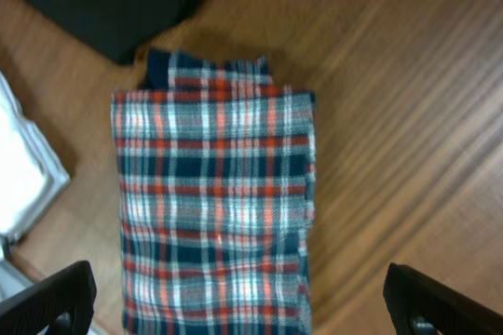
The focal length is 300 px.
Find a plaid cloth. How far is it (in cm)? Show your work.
Location: (213, 133)
Edges: (121, 193), (313, 193)
Size in the image = 313 - 121 = 192 px
Physical size ≈ 15.8 cm
Depth = focal length × physical size / size in the image = 300 × 15.8 / 192 = 24.7 cm
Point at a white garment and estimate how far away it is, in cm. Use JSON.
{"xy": [8, 171], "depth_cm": 29.4}
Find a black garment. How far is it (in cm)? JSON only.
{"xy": [114, 24], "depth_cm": 25.2}
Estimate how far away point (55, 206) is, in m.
0.322
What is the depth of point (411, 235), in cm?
24.8
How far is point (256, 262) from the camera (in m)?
0.251
